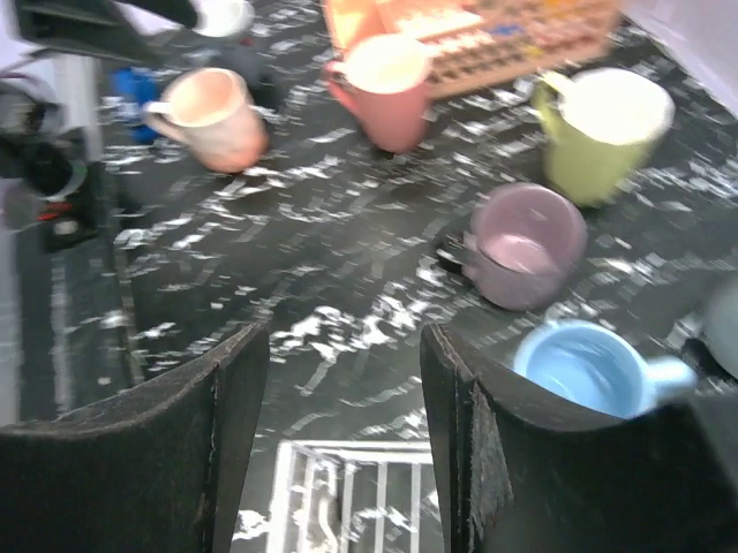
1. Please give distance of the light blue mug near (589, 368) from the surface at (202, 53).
66.6 cm or so.
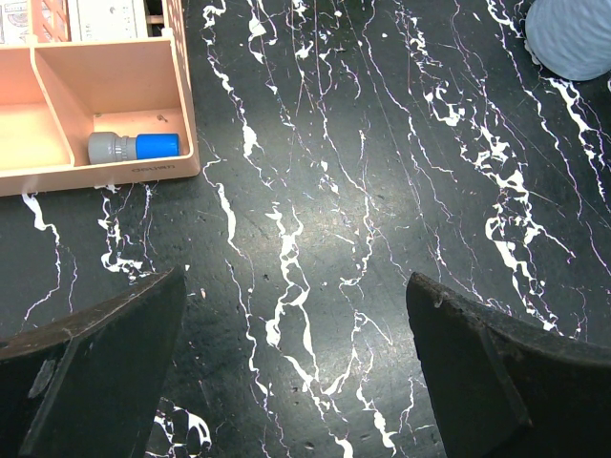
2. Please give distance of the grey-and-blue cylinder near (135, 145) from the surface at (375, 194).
19.8 cm or so.
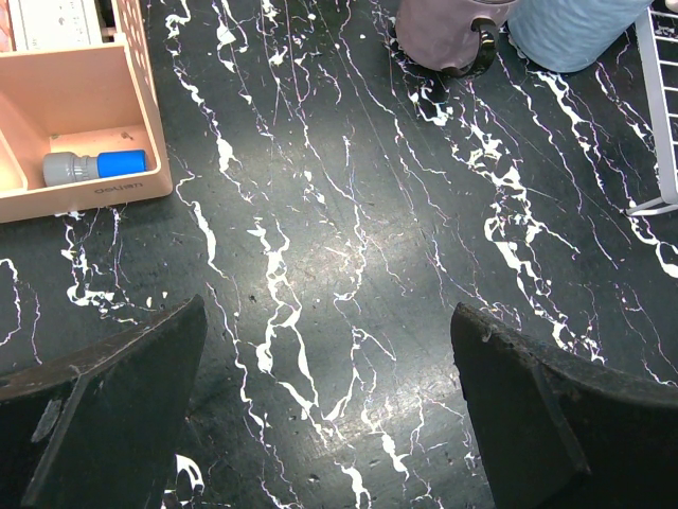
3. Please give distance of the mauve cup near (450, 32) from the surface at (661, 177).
21.4 cm or so.
